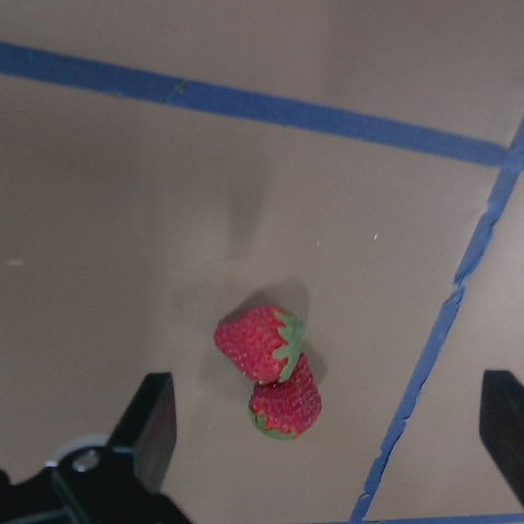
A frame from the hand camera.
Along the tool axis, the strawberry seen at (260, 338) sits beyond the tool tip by 4.0 cm.
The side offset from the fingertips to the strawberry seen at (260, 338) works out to 2.4 cm left.
